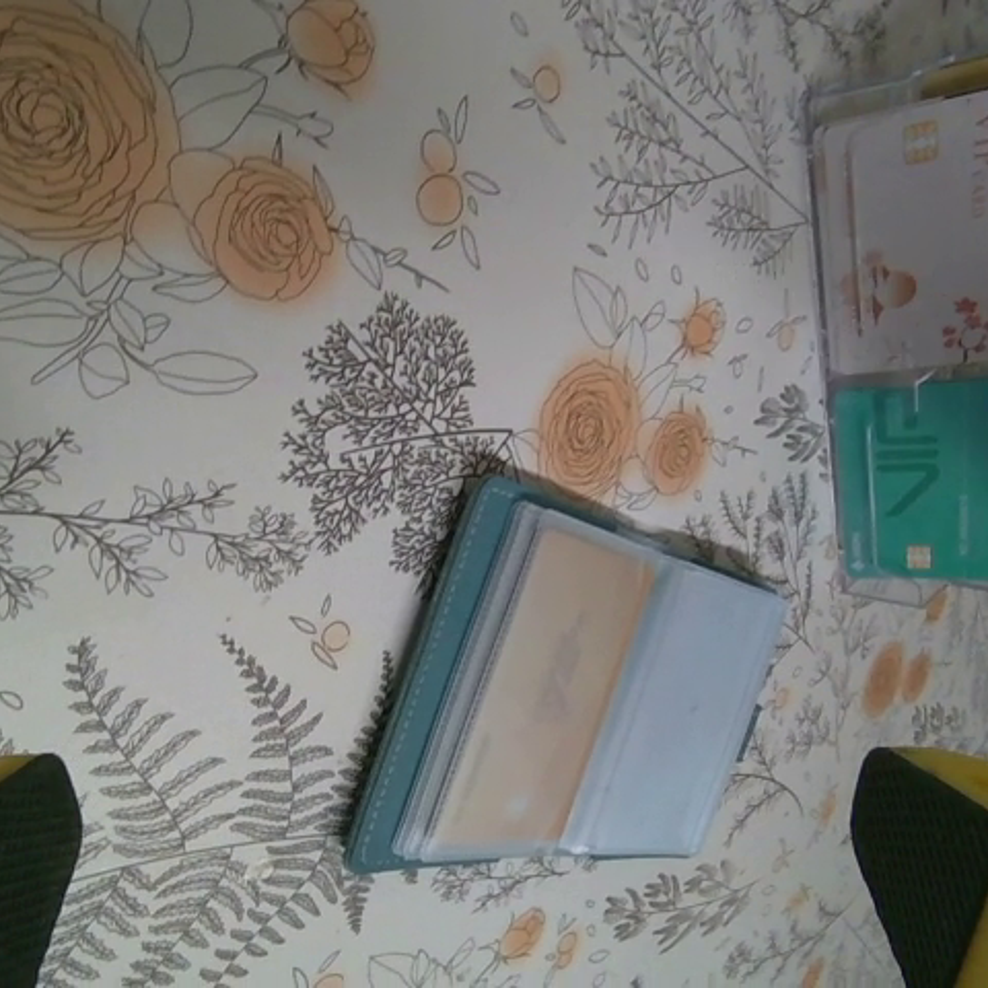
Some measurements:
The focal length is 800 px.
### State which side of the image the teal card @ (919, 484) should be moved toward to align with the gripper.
left

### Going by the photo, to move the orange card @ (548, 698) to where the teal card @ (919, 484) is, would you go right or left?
right

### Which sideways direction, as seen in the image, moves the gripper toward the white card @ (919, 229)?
right

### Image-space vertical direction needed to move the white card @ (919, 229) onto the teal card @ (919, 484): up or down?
down

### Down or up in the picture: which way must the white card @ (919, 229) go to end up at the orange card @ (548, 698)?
down

